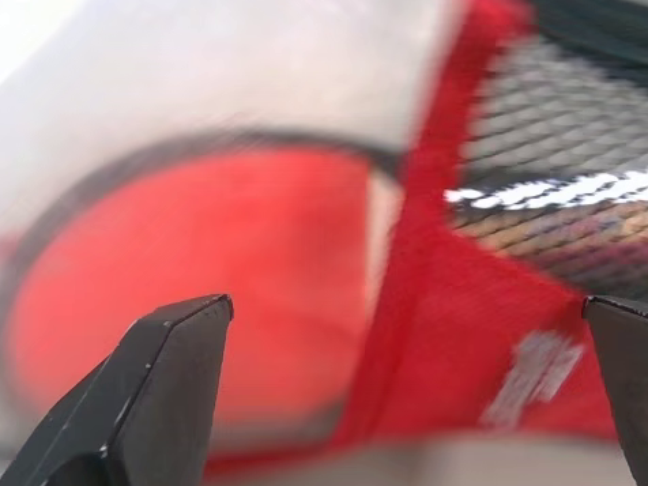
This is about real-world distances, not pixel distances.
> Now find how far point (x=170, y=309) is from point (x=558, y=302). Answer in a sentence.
Point (x=558, y=302) and point (x=170, y=309) sit about 2.8 in from each other.
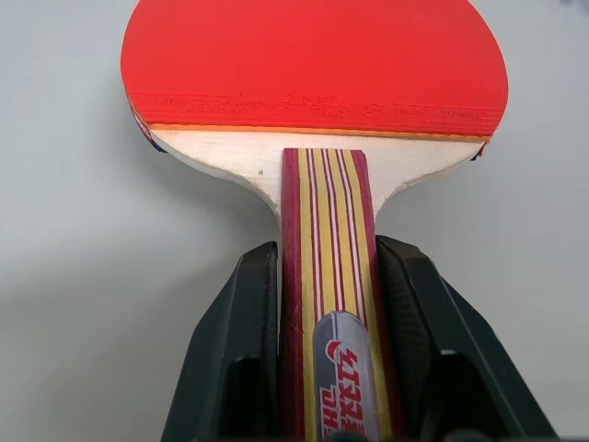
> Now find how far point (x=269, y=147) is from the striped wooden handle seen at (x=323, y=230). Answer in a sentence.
The striped wooden handle seen at (x=323, y=230) and point (x=269, y=147) sit about 1.4 in from each other.
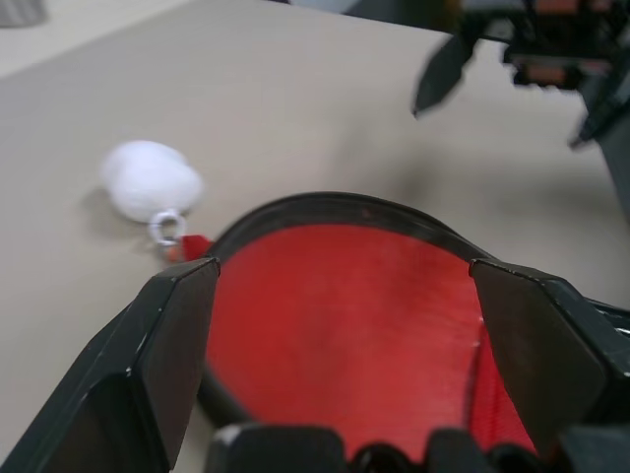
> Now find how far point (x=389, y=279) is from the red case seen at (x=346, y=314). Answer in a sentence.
The red case seen at (x=346, y=314) and point (x=389, y=279) sit about 1.5 in from each other.
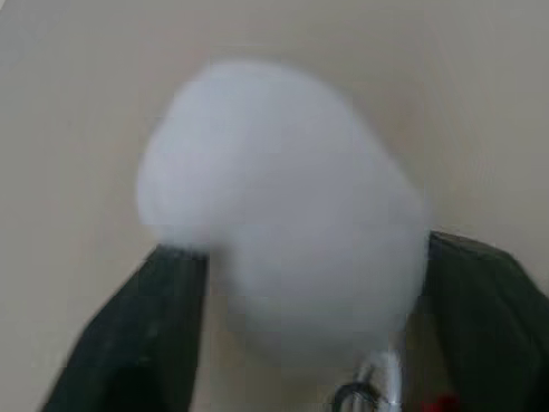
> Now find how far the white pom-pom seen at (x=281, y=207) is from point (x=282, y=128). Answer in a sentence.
Point (x=282, y=128) and the white pom-pom seen at (x=281, y=207) sit about 0.6 in from each other.
